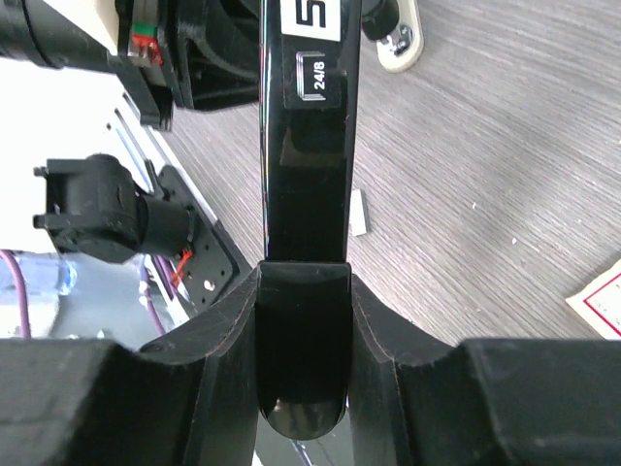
which is nearer, the short strip @ (359, 213) or pixel (336, 330) pixel (336, 330)
depth of pixel (1, 223) 0.296 meters
How far away does pixel (56, 298) sit from the point where this was shot? 0.638 meters
